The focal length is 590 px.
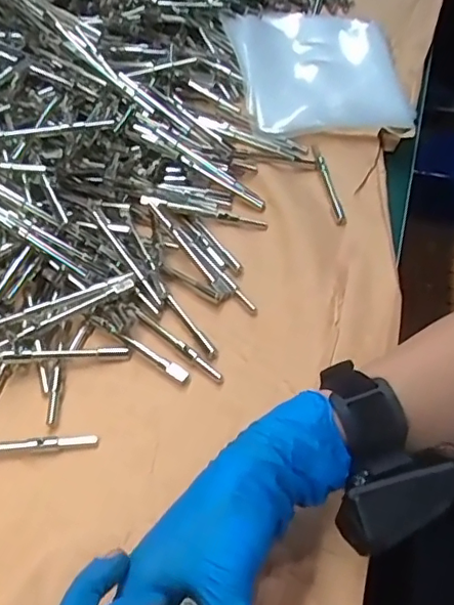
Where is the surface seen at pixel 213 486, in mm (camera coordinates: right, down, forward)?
(-7, 91, 287)

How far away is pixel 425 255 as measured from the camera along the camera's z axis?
911 mm

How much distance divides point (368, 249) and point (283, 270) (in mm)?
78

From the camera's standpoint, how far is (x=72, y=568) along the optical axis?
33.6cm

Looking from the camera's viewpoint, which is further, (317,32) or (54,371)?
(317,32)

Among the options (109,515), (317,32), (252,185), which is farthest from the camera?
(317,32)

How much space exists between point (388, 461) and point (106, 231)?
29.9 cm

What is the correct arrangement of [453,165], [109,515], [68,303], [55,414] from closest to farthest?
[109,515] < [55,414] < [68,303] < [453,165]

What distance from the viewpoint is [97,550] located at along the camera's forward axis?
1.132ft

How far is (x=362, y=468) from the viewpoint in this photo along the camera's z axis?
0.309 m

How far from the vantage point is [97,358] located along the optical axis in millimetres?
439

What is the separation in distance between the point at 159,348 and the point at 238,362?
0.201ft

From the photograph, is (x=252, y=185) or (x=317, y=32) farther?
(x=317, y=32)

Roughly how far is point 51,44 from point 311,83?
0.896 ft

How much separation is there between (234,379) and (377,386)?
136mm

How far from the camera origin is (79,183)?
543 mm

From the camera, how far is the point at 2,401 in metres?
0.420

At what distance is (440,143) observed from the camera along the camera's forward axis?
0.942 metres

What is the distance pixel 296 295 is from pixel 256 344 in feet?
0.191

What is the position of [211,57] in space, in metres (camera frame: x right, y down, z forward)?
(-0.017, -0.273, 0.674)

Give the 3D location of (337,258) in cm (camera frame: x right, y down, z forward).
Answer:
(9.6, -3.8, 50.6)

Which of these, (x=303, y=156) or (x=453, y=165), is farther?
(x=453, y=165)

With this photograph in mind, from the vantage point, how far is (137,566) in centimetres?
26.8
